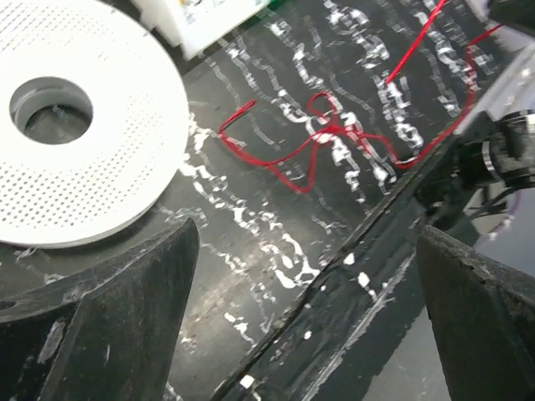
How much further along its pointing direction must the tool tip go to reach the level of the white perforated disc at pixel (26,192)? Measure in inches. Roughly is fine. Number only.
4
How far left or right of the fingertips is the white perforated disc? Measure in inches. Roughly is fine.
left: 8
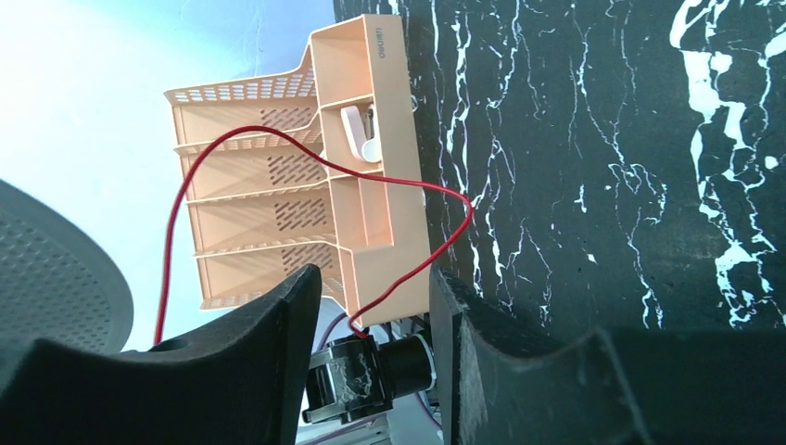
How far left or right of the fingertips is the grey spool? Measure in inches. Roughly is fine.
left: 4
